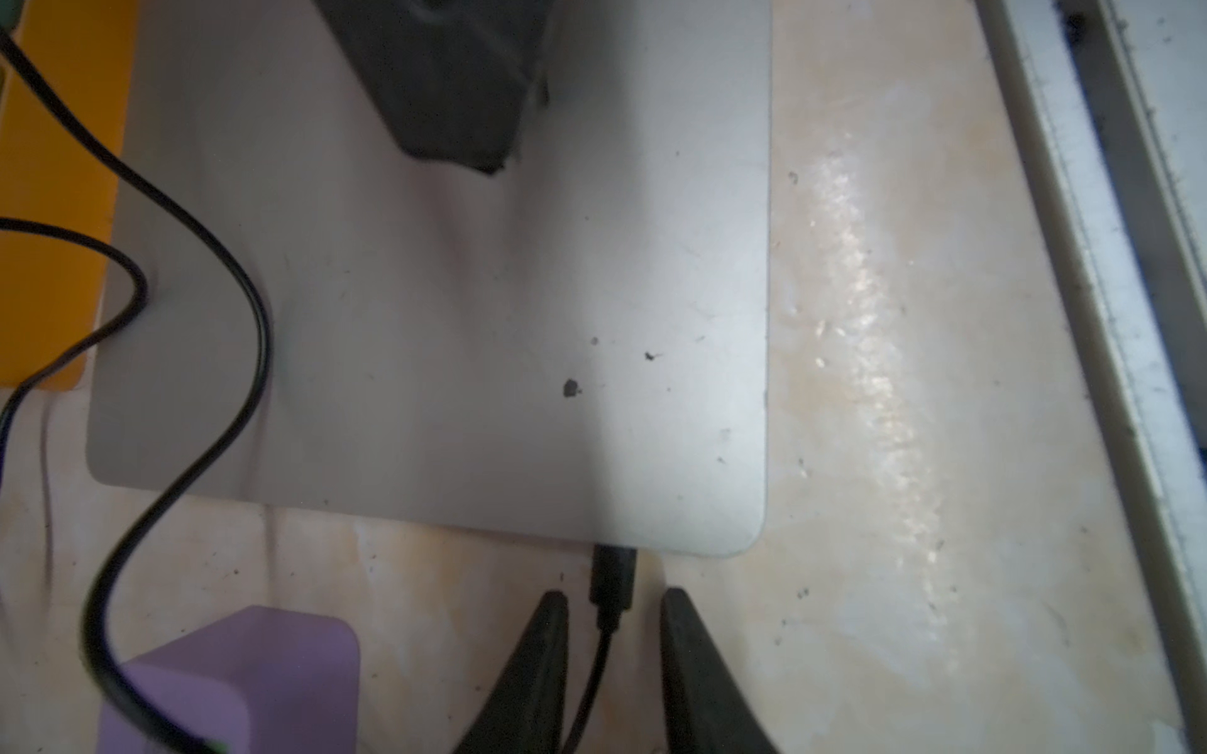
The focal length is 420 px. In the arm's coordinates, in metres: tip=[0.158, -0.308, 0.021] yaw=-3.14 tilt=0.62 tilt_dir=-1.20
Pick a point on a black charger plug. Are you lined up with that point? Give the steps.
Black charger plug: pixel (612, 574)
Where the gripper would land if lowered vertically: (617, 598)
Gap right in the image ~ -0.001 m
Gap up in the image ~ 0.005 m
Image right, in the arm's axes = (cos(yaw), sin(yaw)) = (cos(-3.14), sin(-3.14)) = (-1.000, -0.002)
Image up, in the arm's axes = (-sin(yaw), cos(yaw)) = (0.002, -1.000)
Move = gap right * image right + gap up * image up = -0.001 * (-1.000, -0.002) + 0.005 * (0.002, -1.000) = (0.001, -0.005) m
New position = tip + move = (0.158, -0.308) + (0.001, -0.005) = (0.159, -0.313) m
Length of the move = sqrt(0.001**2 + (-0.005)**2) = 0.005 m
Lined up (within 0.02 m)? 0.005 < 0.02, so yes
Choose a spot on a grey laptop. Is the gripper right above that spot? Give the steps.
Grey laptop: pixel (457, 327)
Where the gripper would land if lowered vertically: (617, 598)
Gap right in the image ~ -0.042 m
Gap up in the image ~ 0.063 m
Image right, in the arm's axes = (cos(yaw), sin(yaw)) = (cos(-3.14), sin(-3.14)) = (-1.000, -0.002)
Image up, in the arm's axes = (-sin(yaw), cos(yaw)) = (0.002, -1.000)
Move = gap right * image right + gap up * image up = -0.042 * (-1.000, -0.002) + 0.063 * (0.002, -1.000) = (0.042, -0.063) m
New position = tip + move = (0.158, -0.308) + (0.042, -0.063) = (0.200, -0.371) m
Length of the move = sqrt(0.042**2 + (-0.063)**2) = 0.076 m
Lined up (within 0.02 m)? 0.076 >= 0.02, so no
